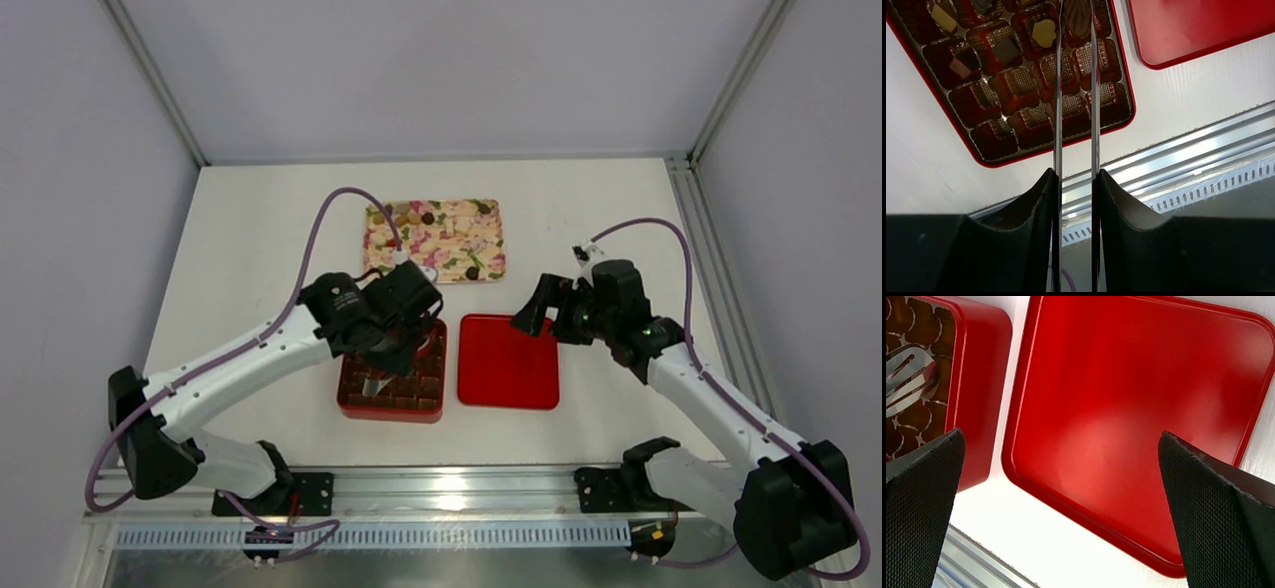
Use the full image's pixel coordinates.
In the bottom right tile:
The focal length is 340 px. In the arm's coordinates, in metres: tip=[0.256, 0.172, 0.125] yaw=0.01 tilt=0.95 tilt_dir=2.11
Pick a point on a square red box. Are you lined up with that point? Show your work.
Square red box: at (982, 398)
Spot straight below the gripper: (1153, 412)
Offset right in the image ≈ -0.147 m
Offset up in the image ≈ 0.001 m
Image right, in the arm's axes = (cos(yaw), sin(yaw)) = (cos(0.01), sin(0.01)) = (1.000, 0.010)
Image up, in the arm's axes = (-sin(yaw), cos(yaw)) = (-0.010, 1.000)
Move = offset right × image right + offset up × image up = -0.147 × (1.000, 0.010) + 0.001 × (-0.010, 1.000) = (-0.147, 0.000) m
Goal = tip + move = (0.256, 0.172) + (-0.147, 0.000) = (0.109, 0.172) m
Length of the move = √((-0.147)² + 0.000²) = 0.147 m
Lined up (within 0.02 m)? 0.147 ≥ 0.02, so no
